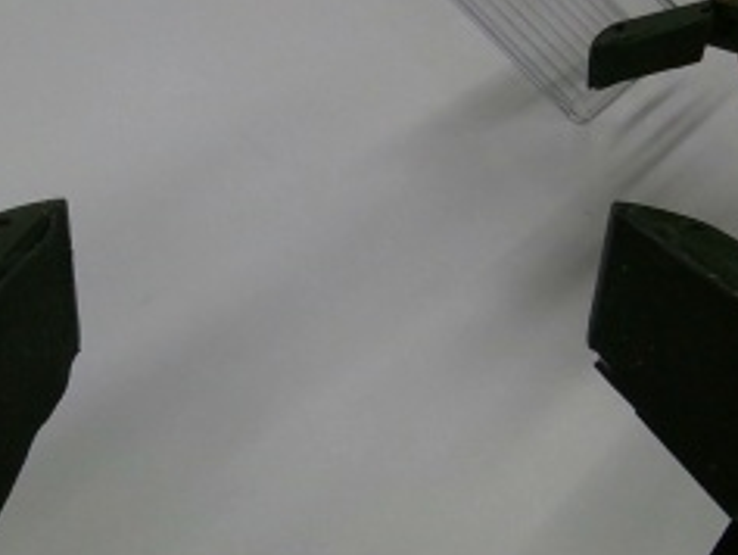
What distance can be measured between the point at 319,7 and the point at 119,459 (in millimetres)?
221

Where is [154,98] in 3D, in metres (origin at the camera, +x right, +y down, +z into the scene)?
(-0.087, -0.073, 0.263)

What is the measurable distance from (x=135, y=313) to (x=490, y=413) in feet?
0.445

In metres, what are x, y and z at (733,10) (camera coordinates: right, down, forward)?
(0.122, -0.090, 0.237)

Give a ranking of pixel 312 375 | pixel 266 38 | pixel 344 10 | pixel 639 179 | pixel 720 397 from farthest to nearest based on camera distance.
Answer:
pixel 639 179
pixel 344 10
pixel 266 38
pixel 312 375
pixel 720 397

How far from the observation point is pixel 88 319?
0.220 meters

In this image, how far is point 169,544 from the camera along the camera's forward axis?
0.670 feet

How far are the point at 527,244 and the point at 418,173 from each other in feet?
0.185

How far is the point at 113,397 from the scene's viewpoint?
0.214 meters

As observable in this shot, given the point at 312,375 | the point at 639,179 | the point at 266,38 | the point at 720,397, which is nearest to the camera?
the point at 720,397

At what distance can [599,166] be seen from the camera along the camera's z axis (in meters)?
0.336

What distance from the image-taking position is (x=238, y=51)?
28.6 centimetres

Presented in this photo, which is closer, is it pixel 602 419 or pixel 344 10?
pixel 602 419

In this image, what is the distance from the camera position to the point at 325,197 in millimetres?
273

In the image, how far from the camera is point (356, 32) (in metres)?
0.315

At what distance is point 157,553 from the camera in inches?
7.95

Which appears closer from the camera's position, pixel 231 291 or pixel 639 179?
pixel 231 291

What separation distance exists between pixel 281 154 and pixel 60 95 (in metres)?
0.090

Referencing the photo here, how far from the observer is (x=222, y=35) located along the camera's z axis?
28.7 centimetres

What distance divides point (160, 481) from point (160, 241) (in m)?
0.084

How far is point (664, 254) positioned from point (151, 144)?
0.209 metres

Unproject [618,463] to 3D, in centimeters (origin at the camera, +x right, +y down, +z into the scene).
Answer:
(9.4, 7.0, 27.4)

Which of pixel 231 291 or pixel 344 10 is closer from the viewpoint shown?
pixel 231 291
